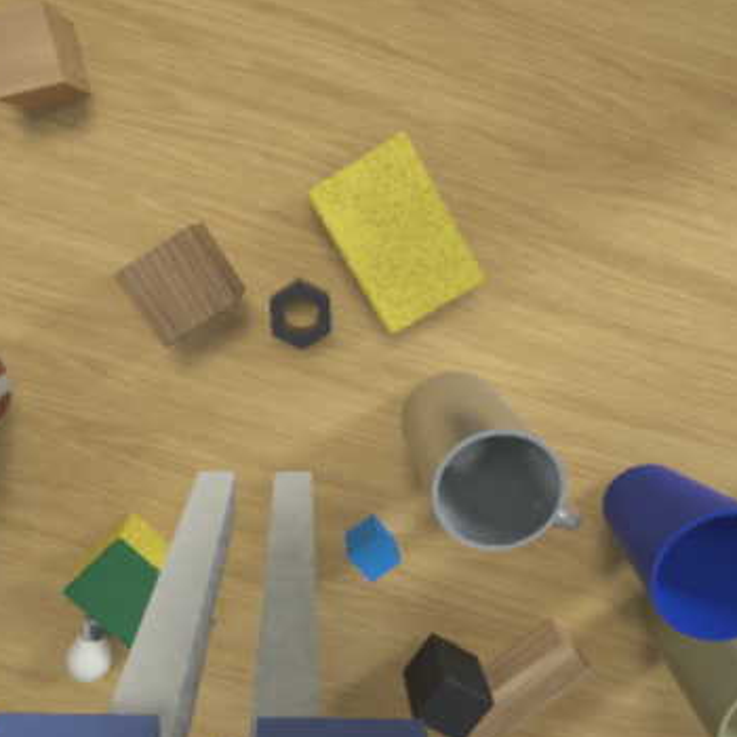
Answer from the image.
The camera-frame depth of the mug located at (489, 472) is 15.2in.
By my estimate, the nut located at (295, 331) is 14.0in from the camera.
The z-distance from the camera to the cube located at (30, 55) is 10.2in.
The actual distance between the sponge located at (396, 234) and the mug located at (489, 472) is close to 6.6in.
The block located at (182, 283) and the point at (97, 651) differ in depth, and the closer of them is the block located at (182, 283).
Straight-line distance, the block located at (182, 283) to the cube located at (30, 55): 5.8in.
